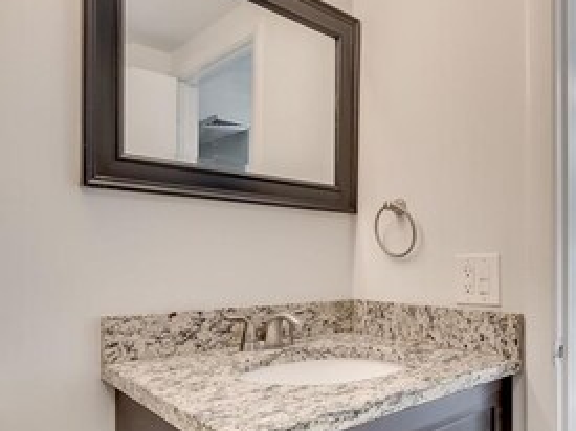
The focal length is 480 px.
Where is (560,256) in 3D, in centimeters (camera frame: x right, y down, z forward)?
(59, 9, 94)

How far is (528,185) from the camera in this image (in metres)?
1.01

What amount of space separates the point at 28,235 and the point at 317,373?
66 centimetres

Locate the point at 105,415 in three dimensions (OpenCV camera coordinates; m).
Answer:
(-0.37, 0.43, 1.04)

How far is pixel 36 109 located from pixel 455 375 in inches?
37.8

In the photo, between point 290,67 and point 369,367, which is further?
point 290,67

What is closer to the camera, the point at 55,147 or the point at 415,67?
the point at 55,147

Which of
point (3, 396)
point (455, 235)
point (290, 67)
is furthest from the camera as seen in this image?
point (290, 67)

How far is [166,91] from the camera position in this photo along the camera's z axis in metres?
1.20

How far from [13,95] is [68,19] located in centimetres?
20

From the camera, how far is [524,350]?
968 mm

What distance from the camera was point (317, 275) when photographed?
4.62 ft

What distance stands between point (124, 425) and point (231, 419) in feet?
1.51

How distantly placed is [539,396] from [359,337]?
545 mm

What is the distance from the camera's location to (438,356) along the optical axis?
1.04 m

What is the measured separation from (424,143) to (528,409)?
0.73 metres

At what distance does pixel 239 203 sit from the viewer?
129cm

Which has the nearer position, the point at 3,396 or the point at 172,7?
the point at 3,396

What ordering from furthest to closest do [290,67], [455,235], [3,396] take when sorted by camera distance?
1. [290,67]
2. [455,235]
3. [3,396]

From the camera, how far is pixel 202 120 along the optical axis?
49.1 inches

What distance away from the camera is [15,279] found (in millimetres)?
997

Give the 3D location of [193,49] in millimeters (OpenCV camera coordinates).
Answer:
(-198, -375, 1257)

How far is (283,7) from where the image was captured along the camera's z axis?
141cm
